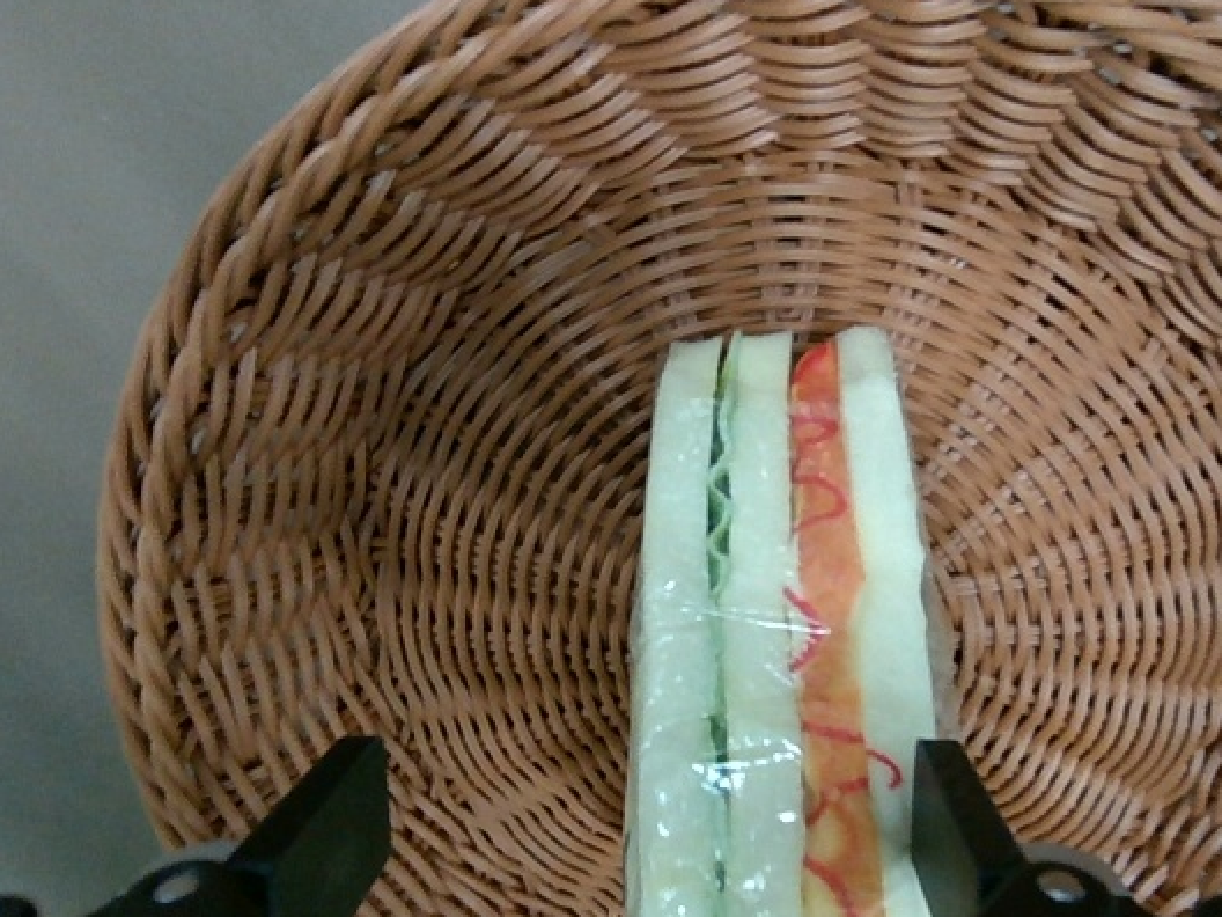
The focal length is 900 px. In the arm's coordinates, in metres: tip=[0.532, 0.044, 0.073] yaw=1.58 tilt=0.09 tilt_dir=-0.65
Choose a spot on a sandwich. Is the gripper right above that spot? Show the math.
Sandwich: at (776, 688)
Going straight down, the gripper lands at: (657, 753)
Error right in the picture ~ 0.021 m
Error up in the picture ~ 0.019 m
Picture right, in the arm's axes = (cos(yaw), sin(yaw)) = (cos(1.58), sin(1.58)) = (-0.009, 1.000)
Picture up, in the arm's axes = (-sin(yaw), cos(yaw)) = (-1.000, -0.009)
Move = error right * picture right + error up * picture up = 0.021 * (-0.009, 1.000) + 0.019 * (-1.000, -0.009) = (-0.019, 0.021) m
Goal = tip + move = (0.532, 0.044) + (-0.019, 0.021) = (0.513, 0.065) m
Length of the move = sqrt((-0.019)**2 + 0.021**2) = 0.028 m
Lined up (within 0.02 m)? 0.028 >= 0.02, so no
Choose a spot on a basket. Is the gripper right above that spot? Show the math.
Basket: at (420, 457)
Going straight down, the gripper lands at: (657, 753)
Error right in the picture ~ -0.065 m
Error up in the picture ~ 0.041 m
Picture right, in the arm's axes = (cos(yaw), sin(yaw)) = (cos(1.58), sin(1.58)) = (-0.009, 1.000)
Picture up, in the arm's axes = (-sin(yaw), cos(yaw)) = (-1.000, -0.009)
Move = error right * picture right + error up * picture up = -0.065 * (-0.009, 1.000) + 0.041 * (-1.000, -0.009) = (-0.040, -0.065) m
Goal = tip + move = (0.532, 0.044) + (-0.040, -0.065) = (0.492, -0.021) m
Length of the move = sqrt((-0.040)**2 + (-0.065)**2) = 0.076 m
Lined up (within 0.02 m)? 0.076 >= 0.02, so no
